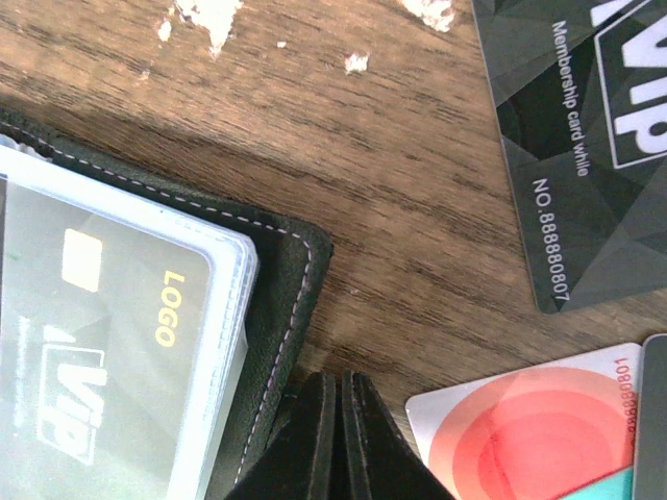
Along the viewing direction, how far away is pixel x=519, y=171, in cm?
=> It's 8.1cm away.
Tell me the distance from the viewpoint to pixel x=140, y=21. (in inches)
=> Close to 3.2in.
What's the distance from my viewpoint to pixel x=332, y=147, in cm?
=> Roughly 8.4cm from the viewpoint.
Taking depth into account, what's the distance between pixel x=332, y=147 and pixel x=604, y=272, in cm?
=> It's about 6.3cm.
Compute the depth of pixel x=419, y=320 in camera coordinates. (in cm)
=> 9.1cm from the camera.
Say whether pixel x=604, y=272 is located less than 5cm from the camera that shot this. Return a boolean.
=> false
